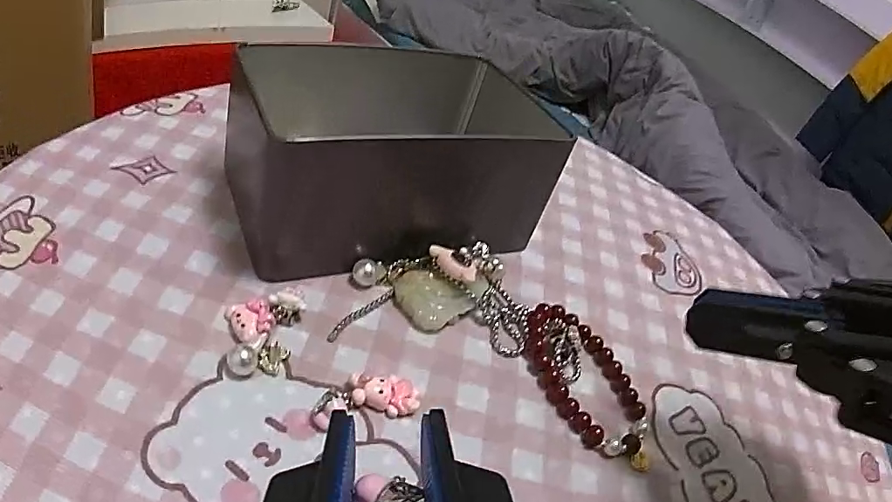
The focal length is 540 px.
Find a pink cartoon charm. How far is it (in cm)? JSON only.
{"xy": [381, 394], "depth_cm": 18.8}
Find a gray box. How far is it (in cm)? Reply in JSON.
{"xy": [352, 149], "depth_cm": 18.7}
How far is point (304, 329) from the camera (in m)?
0.207
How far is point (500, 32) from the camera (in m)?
1.264
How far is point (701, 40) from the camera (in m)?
1.617
